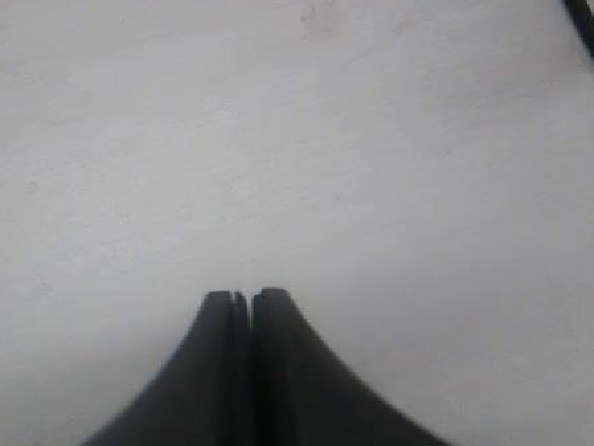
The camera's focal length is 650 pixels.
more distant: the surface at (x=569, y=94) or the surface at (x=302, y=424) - the surface at (x=569, y=94)
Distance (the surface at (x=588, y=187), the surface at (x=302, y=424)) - 0.244 m
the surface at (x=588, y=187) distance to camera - 0.283 m
